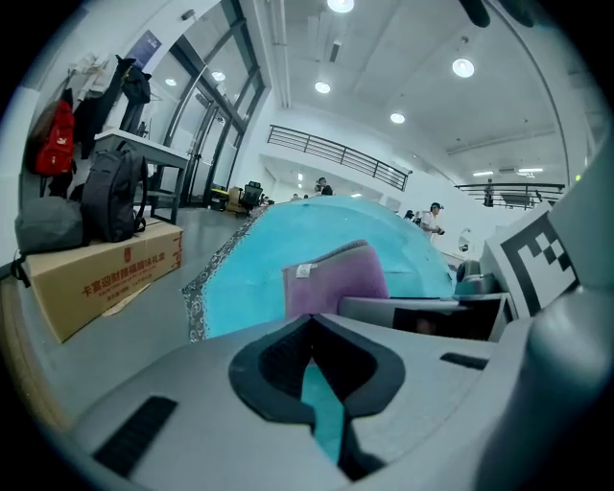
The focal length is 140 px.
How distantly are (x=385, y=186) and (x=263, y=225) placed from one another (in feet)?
21.230

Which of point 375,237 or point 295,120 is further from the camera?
point 295,120

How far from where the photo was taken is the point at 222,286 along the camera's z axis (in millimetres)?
223

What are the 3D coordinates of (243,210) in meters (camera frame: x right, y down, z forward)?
(-1.759, -0.878, 3.666)

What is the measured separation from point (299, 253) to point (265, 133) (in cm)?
617.0

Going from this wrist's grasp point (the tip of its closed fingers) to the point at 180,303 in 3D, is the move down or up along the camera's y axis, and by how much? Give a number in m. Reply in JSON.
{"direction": "down", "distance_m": 0.244}

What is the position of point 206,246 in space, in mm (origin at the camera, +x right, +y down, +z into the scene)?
(-1006, 40, 1263)

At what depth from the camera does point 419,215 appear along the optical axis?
4196 millimetres

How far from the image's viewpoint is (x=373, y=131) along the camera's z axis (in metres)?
4.888

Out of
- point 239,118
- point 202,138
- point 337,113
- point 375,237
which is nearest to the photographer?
point 375,237

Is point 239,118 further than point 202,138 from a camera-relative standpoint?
Yes

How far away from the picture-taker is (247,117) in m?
3.511

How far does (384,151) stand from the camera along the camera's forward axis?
17.033 ft

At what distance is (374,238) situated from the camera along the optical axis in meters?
0.251

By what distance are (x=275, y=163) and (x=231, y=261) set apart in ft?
21.100

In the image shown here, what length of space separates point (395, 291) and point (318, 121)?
6.771 metres

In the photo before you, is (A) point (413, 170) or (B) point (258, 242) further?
(A) point (413, 170)

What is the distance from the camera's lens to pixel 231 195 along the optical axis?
3.536 m

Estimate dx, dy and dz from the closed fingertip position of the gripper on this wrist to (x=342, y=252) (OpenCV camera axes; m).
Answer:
(0.028, -0.043, 0.041)

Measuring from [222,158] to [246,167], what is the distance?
1.049 meters

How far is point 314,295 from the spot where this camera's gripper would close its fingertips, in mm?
45

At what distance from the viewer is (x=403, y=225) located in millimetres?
322

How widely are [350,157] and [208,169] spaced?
196.47 inches

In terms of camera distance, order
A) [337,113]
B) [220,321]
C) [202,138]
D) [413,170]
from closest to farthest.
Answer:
[220,321] → [202,138] → [337,113] → [413,170]

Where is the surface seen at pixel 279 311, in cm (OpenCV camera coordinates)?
(-3.9, 9.2, 18.2)

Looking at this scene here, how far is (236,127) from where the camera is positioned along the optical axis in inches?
127.29

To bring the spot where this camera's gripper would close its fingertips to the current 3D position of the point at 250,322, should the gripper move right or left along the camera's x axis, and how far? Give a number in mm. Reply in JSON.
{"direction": "left", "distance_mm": 89}
